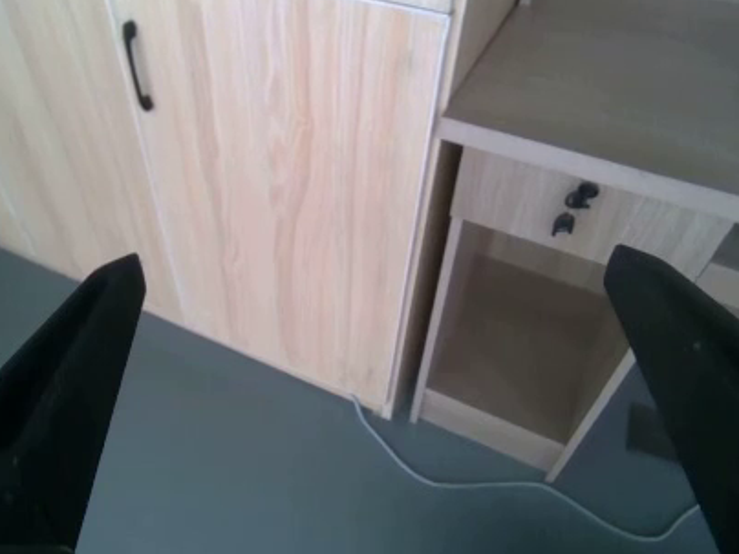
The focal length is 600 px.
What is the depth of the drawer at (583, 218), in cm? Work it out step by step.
Actual span: about 28.5 cm
Endpoints: (458, 182), (711, 255)
Apparent span = sqrt((711 - 458)^2 + (255 - 182)^2) = 263 px
Distance = focal length * actual span / apparent span = 600 * 28.5 / 263 = 65.0 cm
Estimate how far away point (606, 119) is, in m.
0.664
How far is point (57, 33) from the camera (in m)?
0.809
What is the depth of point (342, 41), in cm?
64.4
